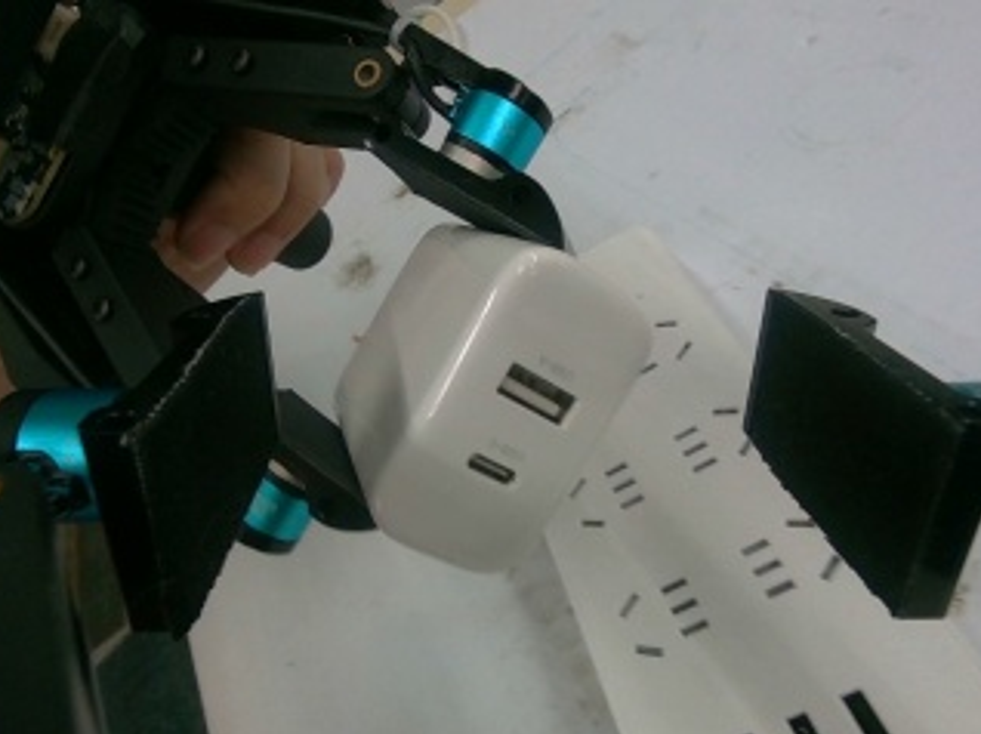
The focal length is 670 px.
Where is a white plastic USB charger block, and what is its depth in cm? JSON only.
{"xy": [501, 350], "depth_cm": 9.2}
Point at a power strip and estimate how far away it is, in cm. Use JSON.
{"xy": [748, 646], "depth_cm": 17.6}
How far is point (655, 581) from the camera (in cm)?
19.6
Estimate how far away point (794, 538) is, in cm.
18.4
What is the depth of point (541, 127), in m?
0.117
